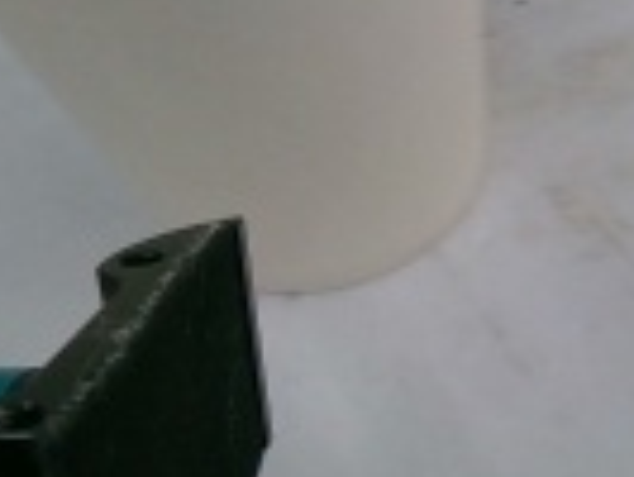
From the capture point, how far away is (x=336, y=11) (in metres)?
0.120

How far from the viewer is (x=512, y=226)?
0.156m

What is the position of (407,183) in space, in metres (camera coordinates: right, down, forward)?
(0.013, -0.007, 0.145)

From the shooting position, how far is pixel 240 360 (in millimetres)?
108

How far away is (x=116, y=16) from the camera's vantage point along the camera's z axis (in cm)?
11.6

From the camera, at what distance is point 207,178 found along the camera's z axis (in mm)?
134

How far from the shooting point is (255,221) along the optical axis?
0.462ft

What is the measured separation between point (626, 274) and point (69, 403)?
9.2 centimetres

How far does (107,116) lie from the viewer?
0.133 meters

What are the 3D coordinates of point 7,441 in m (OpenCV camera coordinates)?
(-0.020, 0.014, 0.074)

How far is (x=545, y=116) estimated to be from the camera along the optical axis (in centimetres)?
16.8

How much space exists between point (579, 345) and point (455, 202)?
0.029 meters

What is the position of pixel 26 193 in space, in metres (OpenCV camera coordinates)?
(-0.046, -0.007, 0.185)

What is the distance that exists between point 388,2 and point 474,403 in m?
0.053

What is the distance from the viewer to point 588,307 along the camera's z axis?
144mm

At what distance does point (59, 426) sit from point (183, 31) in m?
0.054

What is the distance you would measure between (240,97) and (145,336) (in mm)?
44

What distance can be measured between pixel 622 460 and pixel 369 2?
64 millimetres
